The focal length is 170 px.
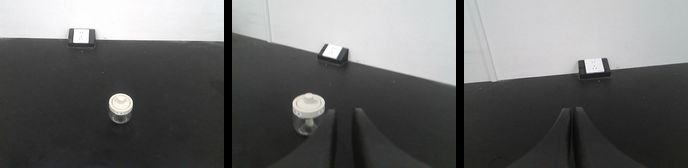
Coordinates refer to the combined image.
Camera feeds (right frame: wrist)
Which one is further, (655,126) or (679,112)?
(679,112)

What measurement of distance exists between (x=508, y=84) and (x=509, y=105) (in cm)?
21.5

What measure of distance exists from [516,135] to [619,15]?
653mm

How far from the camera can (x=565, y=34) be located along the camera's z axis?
81.5 centimetres

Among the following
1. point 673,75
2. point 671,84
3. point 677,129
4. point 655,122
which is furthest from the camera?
point 673,75

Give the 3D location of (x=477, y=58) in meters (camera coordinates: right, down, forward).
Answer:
(-0.458, -0.086, 0.839)

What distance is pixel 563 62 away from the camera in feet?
2.846

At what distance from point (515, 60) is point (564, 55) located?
245mm

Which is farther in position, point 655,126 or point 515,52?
point 515,52

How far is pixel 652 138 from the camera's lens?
43.0 centimetres

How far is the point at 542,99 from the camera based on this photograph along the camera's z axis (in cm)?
65.7

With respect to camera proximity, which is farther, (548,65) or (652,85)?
(548,65)

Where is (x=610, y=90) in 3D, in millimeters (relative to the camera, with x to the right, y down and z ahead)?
(150, 56, 682)

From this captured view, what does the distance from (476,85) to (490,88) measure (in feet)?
0.315

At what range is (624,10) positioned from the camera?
783 mm

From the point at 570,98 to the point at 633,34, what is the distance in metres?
0.449

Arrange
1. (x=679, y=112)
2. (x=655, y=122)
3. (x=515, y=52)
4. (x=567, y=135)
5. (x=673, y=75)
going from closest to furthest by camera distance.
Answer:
(x=567, y=135) → (x=655, y=122) → (x=679, y=112) → (x=673, y=75) → (x=515, y=52)

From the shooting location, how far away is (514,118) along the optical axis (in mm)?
559

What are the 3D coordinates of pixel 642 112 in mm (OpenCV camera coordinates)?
(215, 111, 533)

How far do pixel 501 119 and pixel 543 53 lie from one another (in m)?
0.389

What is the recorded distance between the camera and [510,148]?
0.437 meters

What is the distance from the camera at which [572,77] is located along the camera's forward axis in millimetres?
843

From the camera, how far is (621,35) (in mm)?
828
